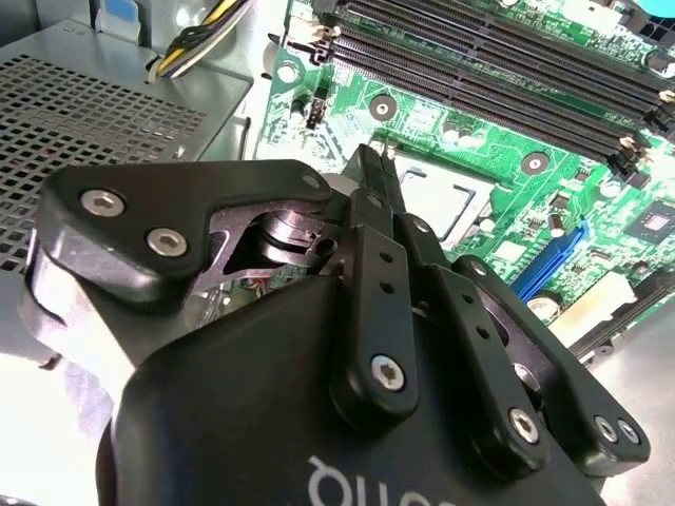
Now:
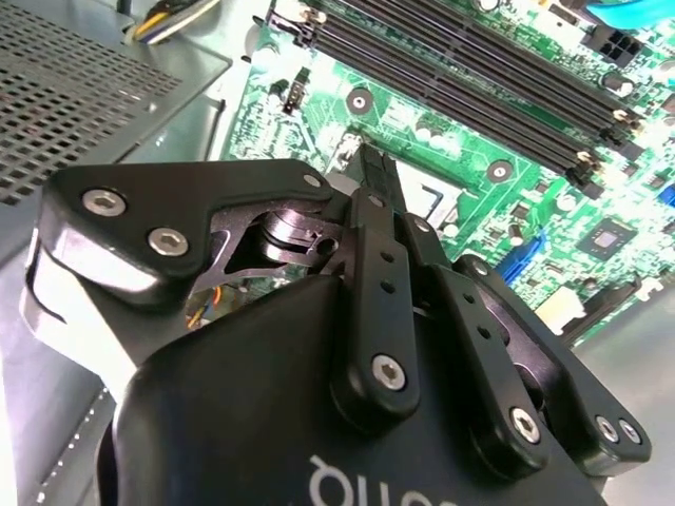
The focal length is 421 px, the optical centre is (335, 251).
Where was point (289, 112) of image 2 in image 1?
[313, 126]
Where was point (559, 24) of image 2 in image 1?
[591, 9]
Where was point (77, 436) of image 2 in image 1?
hidden
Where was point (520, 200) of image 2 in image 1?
[559, 190]
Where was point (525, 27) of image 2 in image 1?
[554, 14]
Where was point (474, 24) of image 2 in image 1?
[496, 20]
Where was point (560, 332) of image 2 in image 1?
[609, 318]
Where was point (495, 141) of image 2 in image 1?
[527, 135]
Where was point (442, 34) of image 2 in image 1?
[463, 33]
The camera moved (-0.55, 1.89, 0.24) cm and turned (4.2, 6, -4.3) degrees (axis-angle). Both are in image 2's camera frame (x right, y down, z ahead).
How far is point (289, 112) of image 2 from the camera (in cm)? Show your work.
Match in image 1: (313, 126)
Lens distortion: small
Corrected for the turn = (313, 126) rotated by (-4.2, -6, 4.3) degrees = (278, 155)
Shift in y = 155 - 112 = 43 px
Pixels from centre = 155 - 251 = -96 px
Depth = (focal length · move down - pixels from centre · move ahead) / shift = (421 · 1.89 - (-96) · 0.24) / 43 = (795.69 - (-23.04)) / 43 = 818.73 / 43 = 19.0 cm
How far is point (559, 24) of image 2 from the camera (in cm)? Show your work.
Match in image 1: (591, 9)
Lens distortion: small
Corrected for the turn = (591, 9) rotated by (-4.2, -6, 4.3) degrees = (541, 77)
Shift in y = 77 - 24 = 53 px
Pixels from centre = 77 - 251 = -174 px
Depth = (focal length · move down - pixels from centre · move ahead) / shift = (421 · 1.89 - (-174) · 0.24) / 53 = (795.69 - (-41.76)) / 53 = 837.45 / 53 = 15.8 cm
